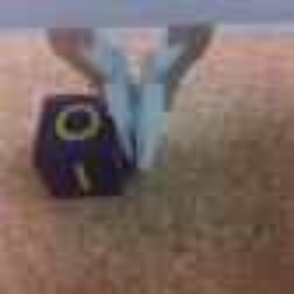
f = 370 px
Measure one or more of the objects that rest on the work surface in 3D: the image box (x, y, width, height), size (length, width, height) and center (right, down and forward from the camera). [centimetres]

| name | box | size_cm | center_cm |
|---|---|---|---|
| dark purple cube | [32, 94, 90, 106] | [3.8, 3.4, 3.8] | [-3.0, -0.1, 17.5] |

